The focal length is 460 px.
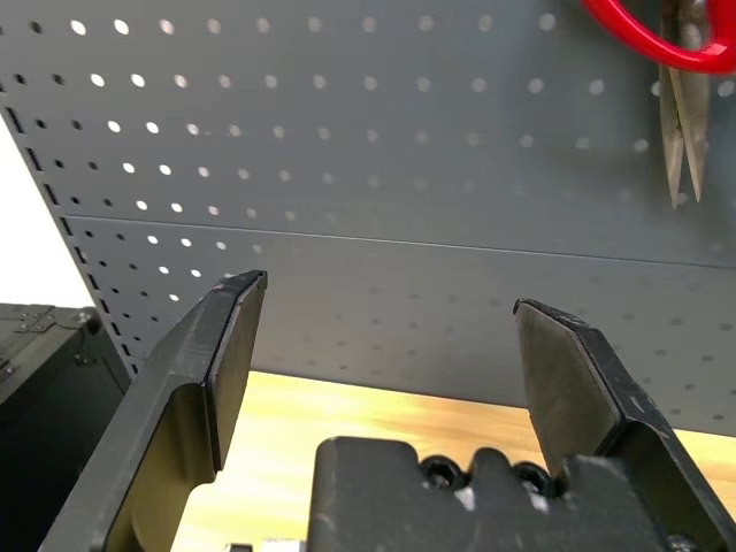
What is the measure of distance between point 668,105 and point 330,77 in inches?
5.40

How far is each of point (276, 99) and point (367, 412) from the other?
20.0 centimetres

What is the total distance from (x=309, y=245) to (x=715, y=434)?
0.886 ft

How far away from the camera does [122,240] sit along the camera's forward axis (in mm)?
287

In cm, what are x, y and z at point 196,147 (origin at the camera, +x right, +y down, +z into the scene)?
(-8.8, -6.8, 23.6)

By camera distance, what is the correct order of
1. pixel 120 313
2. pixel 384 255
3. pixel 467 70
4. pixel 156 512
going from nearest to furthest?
pixel 156 512 < pixel 467 70 < pixel 384 255 < pixel 120 313

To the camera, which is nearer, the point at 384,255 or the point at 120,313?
the point at 384,255

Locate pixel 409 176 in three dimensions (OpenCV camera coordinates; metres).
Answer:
(0.021, -0.050, 0.219)

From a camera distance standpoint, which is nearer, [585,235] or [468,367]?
[585,235]

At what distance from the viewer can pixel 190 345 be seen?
0.087 m

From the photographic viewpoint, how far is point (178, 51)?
0.208 metres

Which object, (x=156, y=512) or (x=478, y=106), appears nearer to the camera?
(x=156, y=512)

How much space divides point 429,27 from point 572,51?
0.184 ft

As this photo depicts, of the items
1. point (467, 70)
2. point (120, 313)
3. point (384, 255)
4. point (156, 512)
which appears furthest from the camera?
point (120, 313)

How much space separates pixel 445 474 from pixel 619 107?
0.176m

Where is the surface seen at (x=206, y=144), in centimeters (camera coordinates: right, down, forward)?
(-8.2, -6.9, 23.3)

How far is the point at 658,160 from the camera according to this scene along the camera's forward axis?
19.1 cm

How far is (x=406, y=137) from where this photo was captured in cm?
20.8

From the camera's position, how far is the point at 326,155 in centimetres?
22.2

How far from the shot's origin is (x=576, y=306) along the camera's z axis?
0.243 m

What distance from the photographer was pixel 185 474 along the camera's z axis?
0.279 ft

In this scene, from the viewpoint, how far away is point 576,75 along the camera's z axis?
179 millimetres

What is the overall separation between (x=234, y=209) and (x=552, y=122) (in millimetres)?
167
